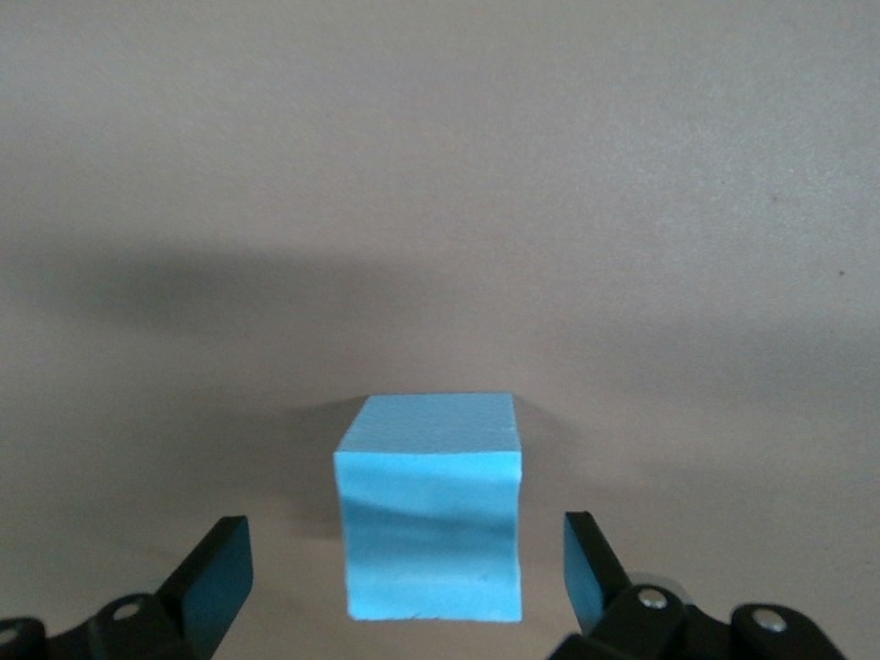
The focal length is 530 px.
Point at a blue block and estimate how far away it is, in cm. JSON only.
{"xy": [429, 464], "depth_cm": 15.7}
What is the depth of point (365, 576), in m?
0.17
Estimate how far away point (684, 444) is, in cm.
21.7
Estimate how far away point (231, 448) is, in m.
0.23
